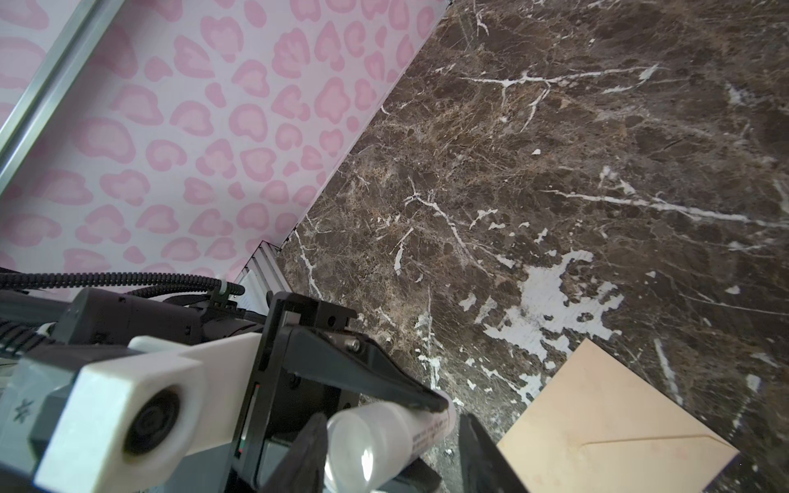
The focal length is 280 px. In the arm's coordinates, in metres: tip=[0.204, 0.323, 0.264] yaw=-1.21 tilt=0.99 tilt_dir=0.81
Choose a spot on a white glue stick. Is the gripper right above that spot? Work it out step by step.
White glue stick: pixel (379, 434)
Where the gripper would land: (433, 396)
Error right in the image ≈ -0.008 m
Error up in the image ≈ -0.010 m
Image right, in the arm's axes = (cos(yaw), sin(yaw)) = (cos(-1.21), sin(-1.21)) = (0.353, -0.936)
Image up, in the arm's axes = (-sin(yaw), cos(yaw)) = (0.936, 0.353)
Move = error right × image right + error up × image up = -0.008 × (0.353, -0.936) + (-0.010) × (0.936, 0.353) = (-0.012, 0.004) m
New position = tip + move = (0.204, 0.323) + (-0.012, 0.004) = (0.192, 0.327) m
Distance to move = √((-0.012)² + 0.004²) = 0.013 m
Lined up (within 0.02 m)? 0.013 < 0.02, so yes
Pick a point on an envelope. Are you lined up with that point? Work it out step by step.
Envelope: pixel (601, 435)
Where the gripper would land: (433, 396)
Error right in the image ≈ 0.058 m
Error up in the image ≈ -0.044 m
Image right, in the arm's axes = (cos(yaw), sin(yaw)) = (cos(-1.21), sin(-1.21)) = (0.353, -0.936)
Image up, in the arm's axes = (-sin(yaw), cos(yaw)) = (0.936, 0.353)
Move = error right × image right + error up × image up = 0.058 × (0.353, -0.936) + (-0.044) × (0.936, 0.353) = (-0.021, -0.070) m
New position = tip + move = (0.204, 0.323) + (-0.021, -0.070) = (0.183, 0.253) m
Distance to move = √((-0.021)² + (-0.070)²) = 0.073 m
Lined up (within 0.02 m)? 0.073 ≥ 0.02, so no
